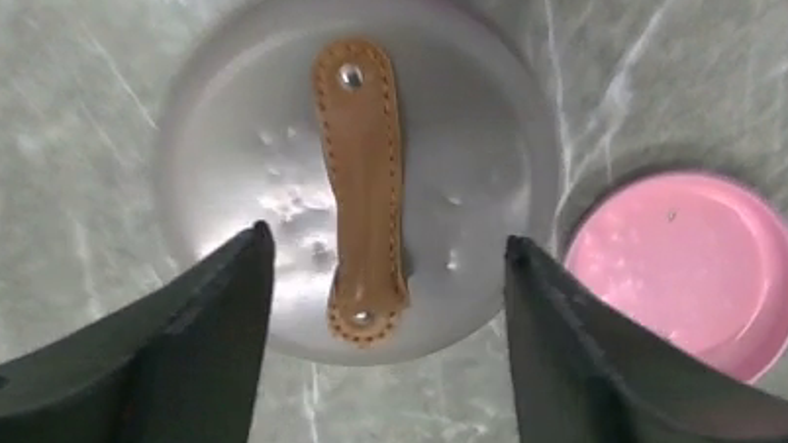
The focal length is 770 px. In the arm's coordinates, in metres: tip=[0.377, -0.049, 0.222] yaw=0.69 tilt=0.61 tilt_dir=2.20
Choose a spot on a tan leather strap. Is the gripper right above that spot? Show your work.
Tan leather strap: at (353, 79)
Spot straight below the gripper: (389, 187)
Gap right in the image: about -0.008 m
Gap up in the image: about 0.026 m
Image right, in the arm's axes = (cos(yaw), sin(yaw)) = (cos(0.69), sin(0.69)) = (0.771, 0.637)
Image up, in the arm's axes = (-sin(yaw), cos(yaw)) = (-0.637, 0.771)
Move = gap right * image right + gap up * image up = -0.008 * (0.771, 0.637) + 0.026 * (-0.637, 0.771) = (-0.023, 0.015) m
Goal = tip + move = (0.377, -0.049) + (-0.023, 0.015) = (0.354, -0.034) m
Length of the move = sqrt((-0.023)^2 + 0.015^2) = 0.027 m
Lined up (within 0.02 m)? 0.027 >= 0.02, so no
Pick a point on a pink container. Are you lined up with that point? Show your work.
Pink container: at (685, 251)
Spot straight below the gripper: (389, 187)
Gap right in the image: about 0.144 m
Gap up in the image: about -0.088 m
Image right, in the arm's axes = (cos(yaw), sin(yaw)) = (cos(0.69), sin(0.69)) = (0.771, 0.637)
Image up, in the arm's axes = (-sin(yaw), cos(yaw)) = (-0.637, 0.771)
Move = gap right * image right + gap up * image up = 0.144 * (0.771, 0.637) + (-0.088) * (-0.637, 0.771) = (0.167, 0.024) m
Goal = tip + move = (0.377, -0.049) + (0.167, 0.024) = (0.544, -0.025) m
Length of the move = sqrt(0.167^2 + 0.024^2) = 0.169 m
Lined up (within 0.02 m)? 0.169 >= 0.02, so no
